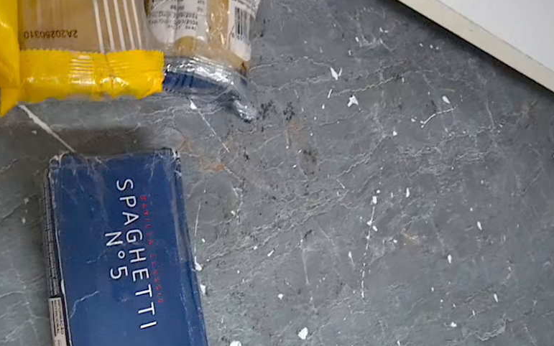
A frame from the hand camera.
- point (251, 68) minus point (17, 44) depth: 12 cm
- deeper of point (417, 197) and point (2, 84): Point (417, 197)
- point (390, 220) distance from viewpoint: 38 cm
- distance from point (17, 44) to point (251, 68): 16 cm
